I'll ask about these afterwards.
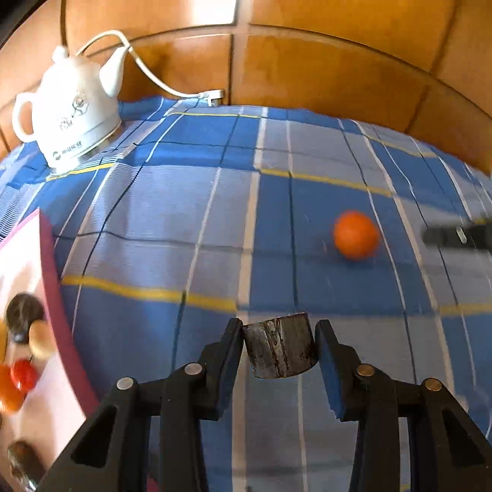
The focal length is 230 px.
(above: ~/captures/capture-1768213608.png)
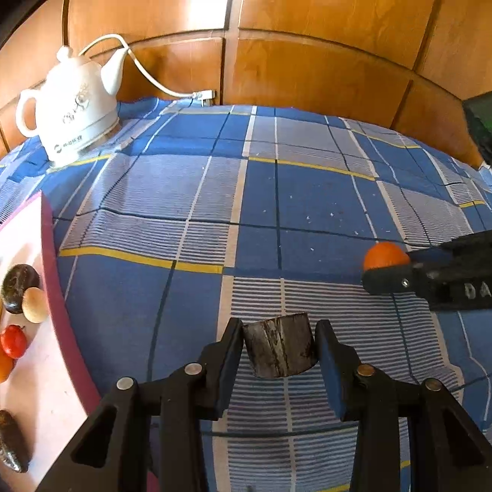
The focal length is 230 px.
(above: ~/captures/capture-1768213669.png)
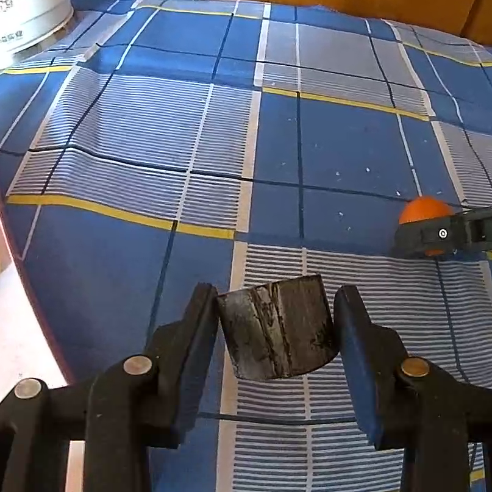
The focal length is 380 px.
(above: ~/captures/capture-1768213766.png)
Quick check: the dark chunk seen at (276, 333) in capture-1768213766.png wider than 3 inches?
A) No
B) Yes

A) No

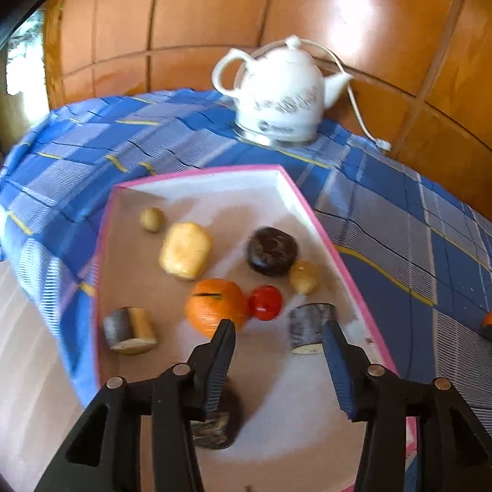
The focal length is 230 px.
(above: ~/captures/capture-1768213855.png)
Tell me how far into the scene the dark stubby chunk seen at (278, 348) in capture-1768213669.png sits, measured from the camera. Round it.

4 inches

